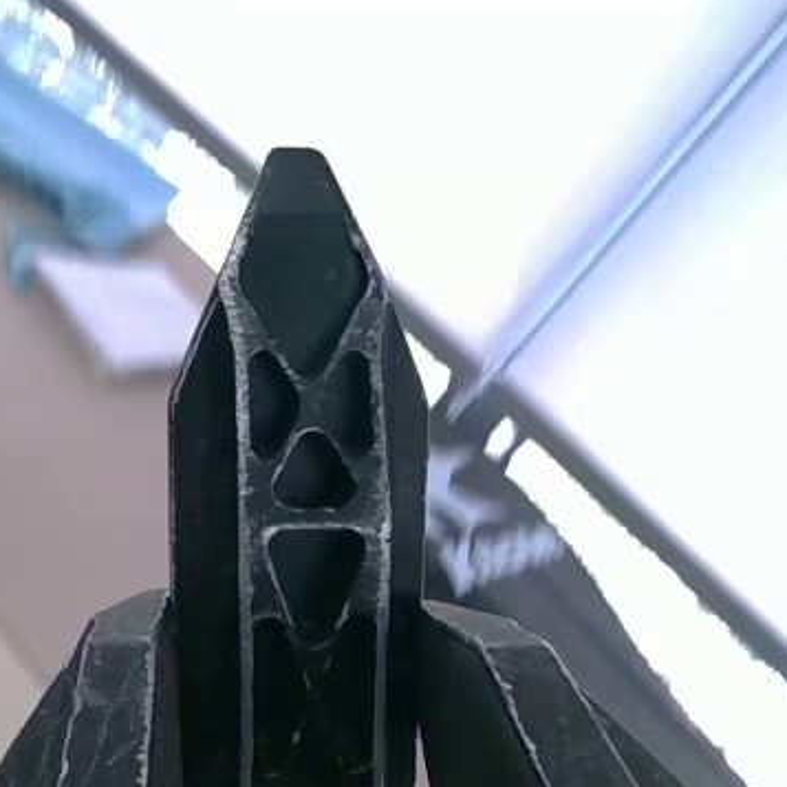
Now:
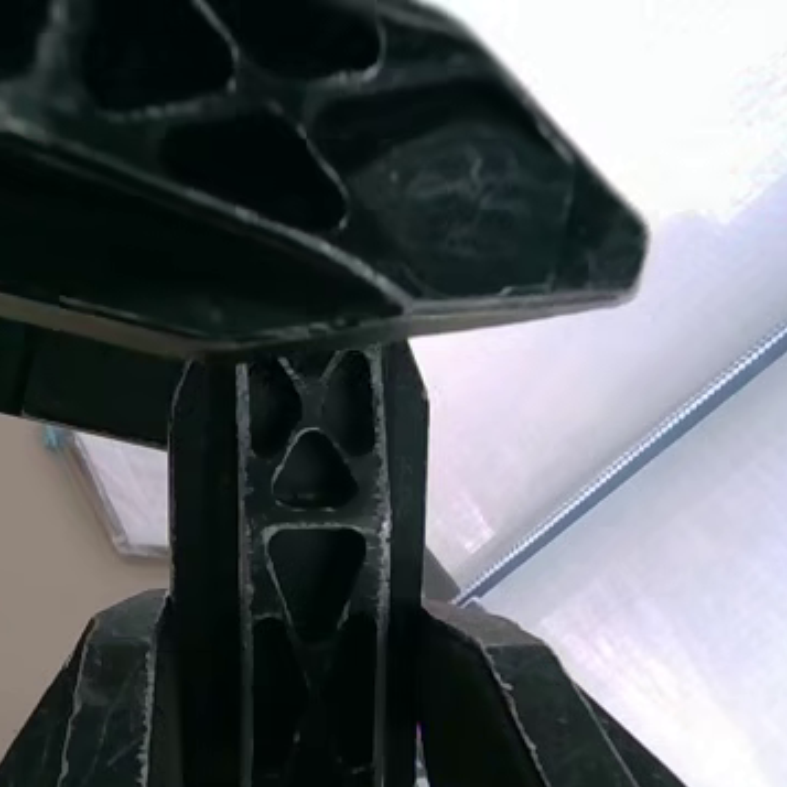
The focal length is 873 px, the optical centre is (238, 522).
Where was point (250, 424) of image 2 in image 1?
moved
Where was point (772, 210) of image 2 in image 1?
out of view
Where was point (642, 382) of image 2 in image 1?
[652, 95]
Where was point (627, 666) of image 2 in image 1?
[665, 407]
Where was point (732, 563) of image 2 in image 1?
[769, 276]
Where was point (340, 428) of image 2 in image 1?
moved
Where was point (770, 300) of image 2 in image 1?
out of view
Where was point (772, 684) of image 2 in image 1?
out of view
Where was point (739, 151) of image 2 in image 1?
out of view
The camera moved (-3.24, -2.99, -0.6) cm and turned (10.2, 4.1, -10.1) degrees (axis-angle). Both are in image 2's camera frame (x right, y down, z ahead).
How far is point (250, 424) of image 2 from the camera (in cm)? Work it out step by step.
Match in image 1: it moved, so can't triangulate
Depth ≈ 8.6 cm
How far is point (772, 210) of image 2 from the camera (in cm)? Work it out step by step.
Match in image 1: out of view, so can't triangulate
Depth ≈ 69.2 cm
